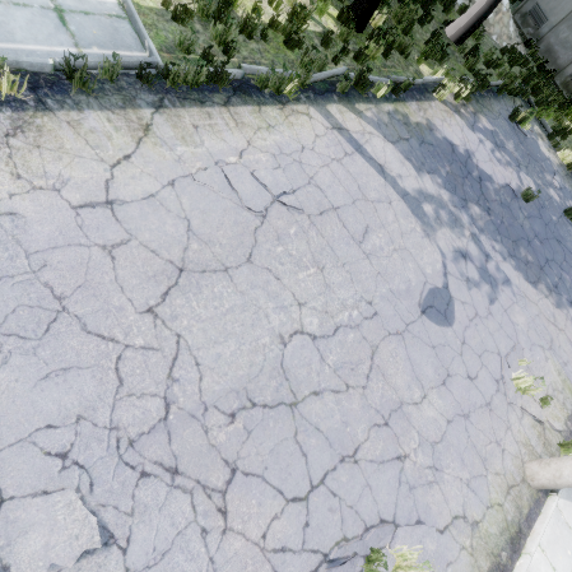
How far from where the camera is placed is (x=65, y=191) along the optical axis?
4.69 m

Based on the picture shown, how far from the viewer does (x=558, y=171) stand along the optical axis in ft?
48.1

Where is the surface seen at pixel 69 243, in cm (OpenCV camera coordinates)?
(-232, -43, 444)

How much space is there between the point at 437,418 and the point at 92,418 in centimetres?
497

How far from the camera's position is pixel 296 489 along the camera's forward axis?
4.51m

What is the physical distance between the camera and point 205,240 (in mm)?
5409

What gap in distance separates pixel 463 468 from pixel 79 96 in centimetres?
746

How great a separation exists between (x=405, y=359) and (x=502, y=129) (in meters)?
10.3

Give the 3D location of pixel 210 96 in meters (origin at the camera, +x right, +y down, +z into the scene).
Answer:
(-1.17, -2.90, 6.68)

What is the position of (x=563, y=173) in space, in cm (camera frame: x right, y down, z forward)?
(985, -389, 1487)

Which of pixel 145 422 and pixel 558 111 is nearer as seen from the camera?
pixel 145 422

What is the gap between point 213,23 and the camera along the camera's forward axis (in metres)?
7.49

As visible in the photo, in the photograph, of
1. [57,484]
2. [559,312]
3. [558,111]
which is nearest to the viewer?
[57,484]

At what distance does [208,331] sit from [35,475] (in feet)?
7.20

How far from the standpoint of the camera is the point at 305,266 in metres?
6.15

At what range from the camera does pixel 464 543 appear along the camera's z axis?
544 centimetres

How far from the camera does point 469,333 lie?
769 centimetres

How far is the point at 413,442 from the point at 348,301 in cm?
231

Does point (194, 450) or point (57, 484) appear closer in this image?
point (57, 484)

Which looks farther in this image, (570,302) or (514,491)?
(570,302)

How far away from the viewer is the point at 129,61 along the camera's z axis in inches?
232

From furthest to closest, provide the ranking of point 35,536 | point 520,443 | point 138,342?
point 520,443 → point 138,342 → point 35,536

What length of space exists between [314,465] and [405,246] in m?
4.60
